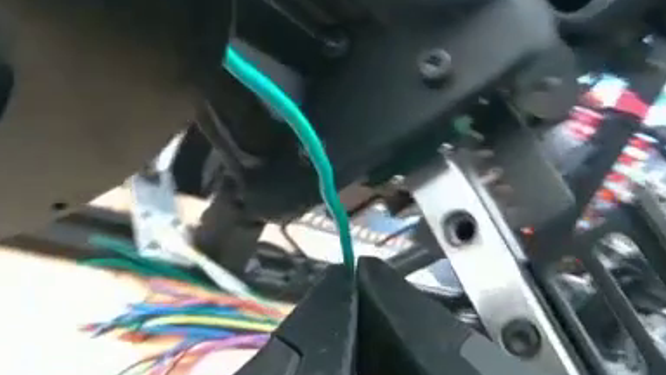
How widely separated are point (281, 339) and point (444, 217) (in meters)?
0.045

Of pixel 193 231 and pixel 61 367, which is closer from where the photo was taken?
pixel 61 367

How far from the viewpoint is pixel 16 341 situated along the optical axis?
327mm

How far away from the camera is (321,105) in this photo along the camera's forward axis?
0.108 meters

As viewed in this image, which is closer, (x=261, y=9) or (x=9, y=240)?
(x=261, y=9)

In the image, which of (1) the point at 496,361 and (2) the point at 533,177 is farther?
(2) the point at 533,177

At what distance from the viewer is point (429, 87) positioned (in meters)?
0.103

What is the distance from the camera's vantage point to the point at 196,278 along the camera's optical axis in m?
0.467

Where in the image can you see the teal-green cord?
(307, 146)

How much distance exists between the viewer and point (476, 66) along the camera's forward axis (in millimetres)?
101

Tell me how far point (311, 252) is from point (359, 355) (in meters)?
0.465

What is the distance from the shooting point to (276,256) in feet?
1.755

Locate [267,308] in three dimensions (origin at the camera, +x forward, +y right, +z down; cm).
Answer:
(47.5, -5.6, 10.2)

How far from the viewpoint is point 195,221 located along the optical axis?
1.655 ft

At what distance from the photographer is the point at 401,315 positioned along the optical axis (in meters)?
0.080

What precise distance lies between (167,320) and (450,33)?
0.360 m

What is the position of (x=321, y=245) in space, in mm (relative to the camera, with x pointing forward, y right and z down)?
(575, -12, 59)

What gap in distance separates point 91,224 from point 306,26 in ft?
1.305
